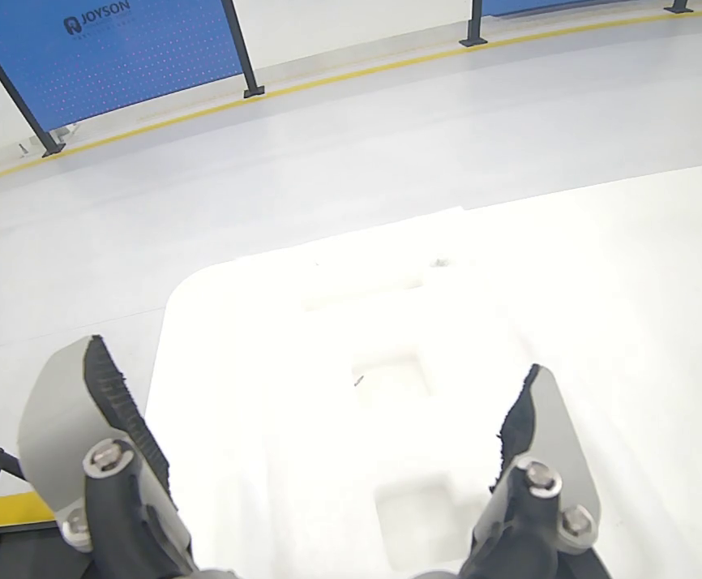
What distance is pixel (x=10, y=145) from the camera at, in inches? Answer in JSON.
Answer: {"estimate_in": 97.9}
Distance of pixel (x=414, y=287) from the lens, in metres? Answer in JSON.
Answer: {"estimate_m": 0.300}
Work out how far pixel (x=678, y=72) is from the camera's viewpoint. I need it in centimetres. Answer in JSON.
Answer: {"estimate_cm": 202.0}
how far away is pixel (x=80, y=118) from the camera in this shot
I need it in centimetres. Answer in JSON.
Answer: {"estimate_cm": 248.5}
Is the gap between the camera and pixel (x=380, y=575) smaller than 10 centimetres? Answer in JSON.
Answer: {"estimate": false}
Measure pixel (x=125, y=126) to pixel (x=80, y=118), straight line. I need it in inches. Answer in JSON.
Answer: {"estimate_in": 10.4}
